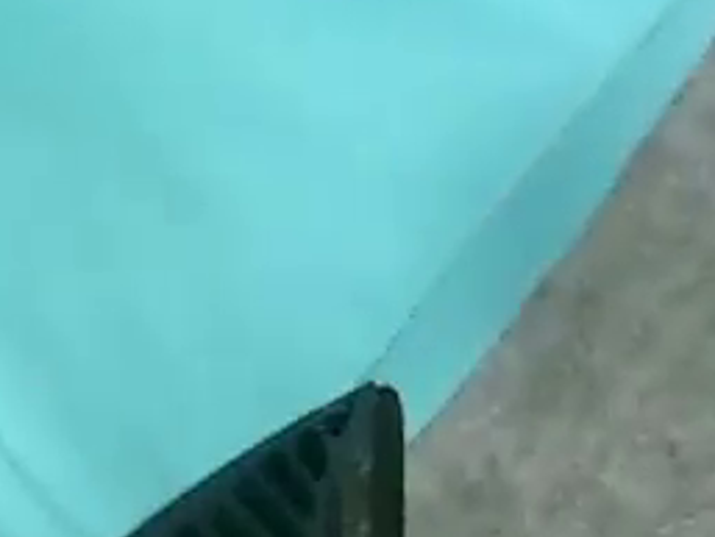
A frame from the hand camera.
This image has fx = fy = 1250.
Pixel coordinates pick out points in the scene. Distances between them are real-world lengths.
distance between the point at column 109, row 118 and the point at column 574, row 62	2.2 inches
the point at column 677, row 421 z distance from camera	6.7 inches
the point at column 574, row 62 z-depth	6.0 inches
